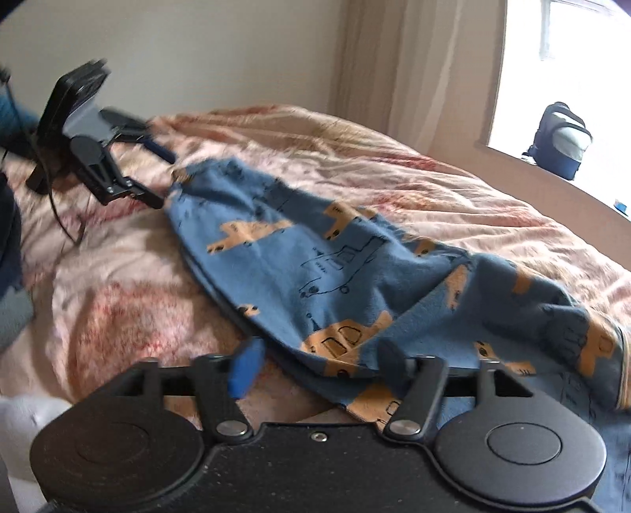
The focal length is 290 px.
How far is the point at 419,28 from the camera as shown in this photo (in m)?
1.34

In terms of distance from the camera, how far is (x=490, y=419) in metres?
0.05

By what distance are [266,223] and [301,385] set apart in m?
0.19

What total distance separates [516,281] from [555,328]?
54 millimetres

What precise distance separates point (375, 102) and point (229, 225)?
2.02 metres

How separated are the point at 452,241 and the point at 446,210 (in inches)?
3.99

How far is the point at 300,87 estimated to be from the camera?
2007 mm

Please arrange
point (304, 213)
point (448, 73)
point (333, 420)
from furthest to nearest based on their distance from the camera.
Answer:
point (448, 73)
point (304, 213)
point (333, 420)

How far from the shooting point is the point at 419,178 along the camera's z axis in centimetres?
47.8

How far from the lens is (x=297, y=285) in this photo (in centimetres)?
22.8

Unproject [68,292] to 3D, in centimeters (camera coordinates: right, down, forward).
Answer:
(-22.0, 1.8, 18.9)

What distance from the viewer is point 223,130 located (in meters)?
0.70

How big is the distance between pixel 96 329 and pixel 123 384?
0.499 ft

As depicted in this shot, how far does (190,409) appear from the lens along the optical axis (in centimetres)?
12.7

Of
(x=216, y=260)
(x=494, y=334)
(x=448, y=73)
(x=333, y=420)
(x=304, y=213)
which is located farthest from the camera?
(x=448, y=73)

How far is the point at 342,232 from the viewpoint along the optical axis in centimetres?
29.2

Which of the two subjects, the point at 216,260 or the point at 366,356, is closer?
the point at 366,356

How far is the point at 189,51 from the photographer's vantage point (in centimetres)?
141.5

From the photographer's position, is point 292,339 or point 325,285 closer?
point 292,339

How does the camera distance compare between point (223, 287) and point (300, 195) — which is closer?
point (223, 287)

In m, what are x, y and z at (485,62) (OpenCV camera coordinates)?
(0.984, -1.235, 1.195)

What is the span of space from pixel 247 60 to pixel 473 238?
2.11m

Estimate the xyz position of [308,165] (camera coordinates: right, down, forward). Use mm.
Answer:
(-18, -199, 525)
